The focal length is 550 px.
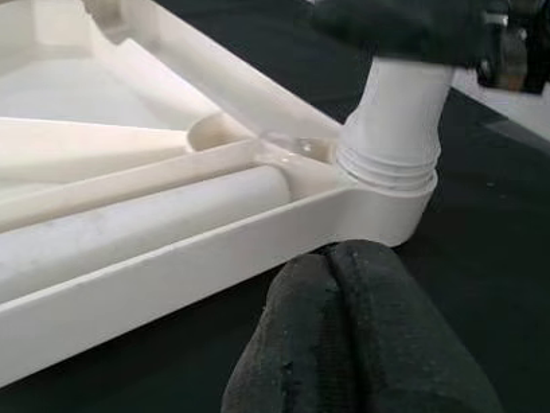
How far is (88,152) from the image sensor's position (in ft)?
0.82

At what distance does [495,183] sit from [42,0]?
0.32 metres

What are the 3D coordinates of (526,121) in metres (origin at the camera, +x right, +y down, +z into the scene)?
(0.210, -0.071, 0.443)

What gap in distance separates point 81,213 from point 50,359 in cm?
5.4

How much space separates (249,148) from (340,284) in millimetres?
181

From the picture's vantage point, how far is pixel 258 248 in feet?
0.73

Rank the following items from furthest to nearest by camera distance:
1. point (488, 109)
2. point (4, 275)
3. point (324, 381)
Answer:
point (488, 109)
point (4, 275)
point (324, 381)

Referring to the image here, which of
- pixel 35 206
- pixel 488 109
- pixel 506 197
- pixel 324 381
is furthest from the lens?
pixel 488 109

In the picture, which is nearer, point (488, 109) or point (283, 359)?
point (283, 359)

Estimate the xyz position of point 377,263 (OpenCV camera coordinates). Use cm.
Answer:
(1.6, 0.9, 8.4)

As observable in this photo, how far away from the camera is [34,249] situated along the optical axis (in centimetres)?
18.6

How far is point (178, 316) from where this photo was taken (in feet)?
0.71

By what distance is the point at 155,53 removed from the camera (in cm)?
40.1

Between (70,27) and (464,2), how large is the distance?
0.913 feet

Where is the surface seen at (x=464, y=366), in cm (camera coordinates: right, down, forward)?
(2.3, 1.9, 6.4)

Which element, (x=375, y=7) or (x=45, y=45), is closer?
(x=375, y=7)

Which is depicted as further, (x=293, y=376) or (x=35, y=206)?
(x=35, y=206)

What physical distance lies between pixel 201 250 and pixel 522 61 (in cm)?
13.7

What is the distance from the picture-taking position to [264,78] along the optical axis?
1.079ft

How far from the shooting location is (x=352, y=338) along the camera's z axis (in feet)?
0.23

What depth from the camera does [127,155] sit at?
25.2 centimetres

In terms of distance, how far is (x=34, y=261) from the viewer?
18.3 centimetres

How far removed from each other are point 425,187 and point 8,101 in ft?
0.77
